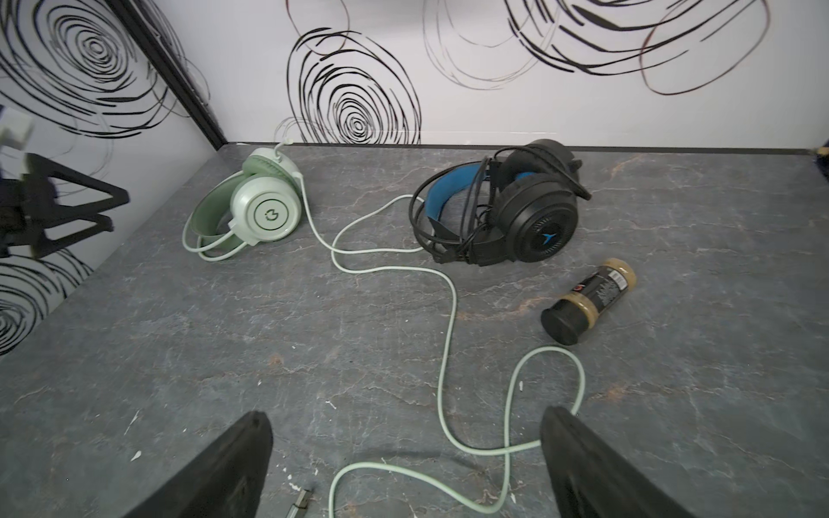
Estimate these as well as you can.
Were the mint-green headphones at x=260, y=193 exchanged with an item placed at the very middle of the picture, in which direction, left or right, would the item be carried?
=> left
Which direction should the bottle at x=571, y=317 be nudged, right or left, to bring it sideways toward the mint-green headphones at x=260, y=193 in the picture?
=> left
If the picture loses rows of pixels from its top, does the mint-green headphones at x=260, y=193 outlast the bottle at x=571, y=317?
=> no
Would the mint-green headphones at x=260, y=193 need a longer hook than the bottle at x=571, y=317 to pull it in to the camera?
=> yes
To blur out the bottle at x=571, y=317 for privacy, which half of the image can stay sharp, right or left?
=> left
